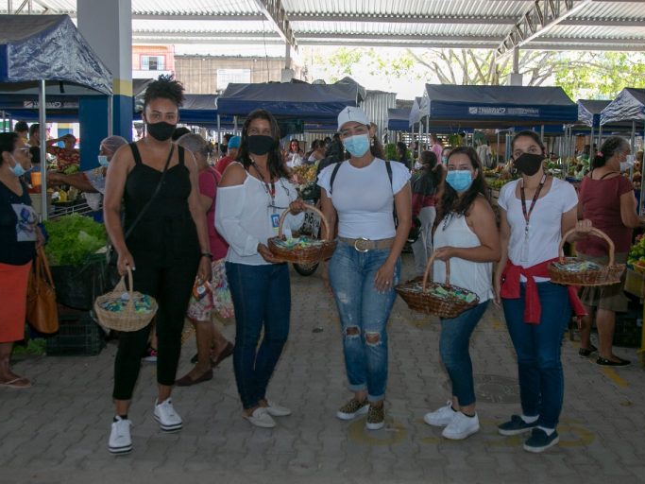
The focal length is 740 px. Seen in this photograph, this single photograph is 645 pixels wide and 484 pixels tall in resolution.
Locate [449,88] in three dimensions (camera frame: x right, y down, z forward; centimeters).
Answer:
(254, -305, 1468)

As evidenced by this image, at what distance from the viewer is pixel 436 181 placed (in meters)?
10.5

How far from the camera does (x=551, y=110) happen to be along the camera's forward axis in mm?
14376

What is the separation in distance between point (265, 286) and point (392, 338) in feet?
10.4

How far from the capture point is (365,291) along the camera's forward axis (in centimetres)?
471

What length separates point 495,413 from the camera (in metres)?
5.31

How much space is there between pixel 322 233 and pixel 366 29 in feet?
68.7

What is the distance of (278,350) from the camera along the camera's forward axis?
4.81 meters

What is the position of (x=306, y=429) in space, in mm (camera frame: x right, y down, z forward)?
(-107, 1251, 4917)

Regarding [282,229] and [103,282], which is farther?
[103,282]

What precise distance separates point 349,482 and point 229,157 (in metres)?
4.26

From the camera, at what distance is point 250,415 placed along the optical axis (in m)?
4.90

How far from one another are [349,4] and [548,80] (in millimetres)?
34080

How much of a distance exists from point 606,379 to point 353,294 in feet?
9.11

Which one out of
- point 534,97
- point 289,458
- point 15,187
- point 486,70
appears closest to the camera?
point 289,458

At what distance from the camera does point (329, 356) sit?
22.3ft

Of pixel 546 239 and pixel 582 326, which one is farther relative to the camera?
pixel 582 326

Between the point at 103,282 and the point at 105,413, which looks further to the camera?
the point at 103,282

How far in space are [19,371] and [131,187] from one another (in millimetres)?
2720

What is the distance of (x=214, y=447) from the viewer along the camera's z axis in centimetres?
457

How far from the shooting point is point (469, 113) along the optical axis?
14.3 meters

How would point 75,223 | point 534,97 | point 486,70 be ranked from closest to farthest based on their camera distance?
point 75,223 < point 534,97 < point 486,70

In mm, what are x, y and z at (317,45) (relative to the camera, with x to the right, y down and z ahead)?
(-173, -7161, 26937)
